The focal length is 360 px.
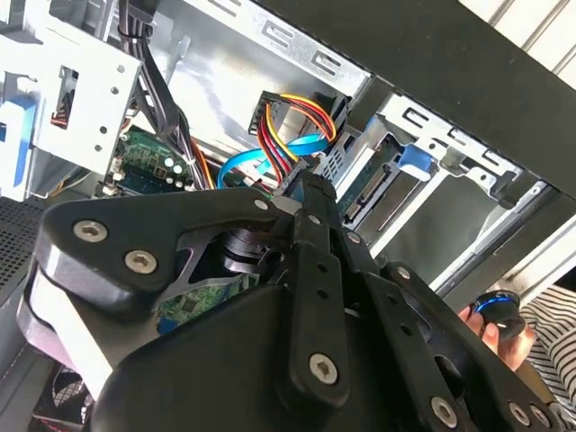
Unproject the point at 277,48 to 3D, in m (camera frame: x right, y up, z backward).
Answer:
(-0.003, 0.065, -0.139)

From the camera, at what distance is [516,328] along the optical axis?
1.401ft

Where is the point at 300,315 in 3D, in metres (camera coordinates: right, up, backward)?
(0.003, -0.020, -0.072)

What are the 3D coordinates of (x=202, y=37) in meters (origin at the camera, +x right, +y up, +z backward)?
(-0.068, 0.144, -0.288)

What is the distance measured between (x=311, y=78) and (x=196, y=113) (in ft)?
0.353

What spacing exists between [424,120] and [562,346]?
2.527 feet

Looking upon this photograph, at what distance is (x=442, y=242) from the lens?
24.5cm

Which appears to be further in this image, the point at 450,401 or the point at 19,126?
the point at 19,126

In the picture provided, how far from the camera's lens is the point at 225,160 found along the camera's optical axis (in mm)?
346

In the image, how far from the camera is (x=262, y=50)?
29.4 centimetres

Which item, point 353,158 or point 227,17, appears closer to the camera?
point 227,17

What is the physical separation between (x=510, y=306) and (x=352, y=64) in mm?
413

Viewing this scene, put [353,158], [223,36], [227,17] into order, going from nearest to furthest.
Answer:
[227,17], [353,158], [223,36]

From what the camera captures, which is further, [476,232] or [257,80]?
[257,80]

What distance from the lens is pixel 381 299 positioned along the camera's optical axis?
0.092 meters

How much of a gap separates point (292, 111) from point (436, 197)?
13.7 cm

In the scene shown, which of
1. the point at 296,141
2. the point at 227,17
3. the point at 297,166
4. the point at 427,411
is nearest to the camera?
the point at 427,411

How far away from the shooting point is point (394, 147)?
0.185 metres

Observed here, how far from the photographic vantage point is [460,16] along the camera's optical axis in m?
0.130

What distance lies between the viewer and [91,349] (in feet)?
0.205

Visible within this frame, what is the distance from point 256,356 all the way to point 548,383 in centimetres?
90.8

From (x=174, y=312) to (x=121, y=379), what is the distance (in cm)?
41.5

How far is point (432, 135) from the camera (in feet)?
0.530
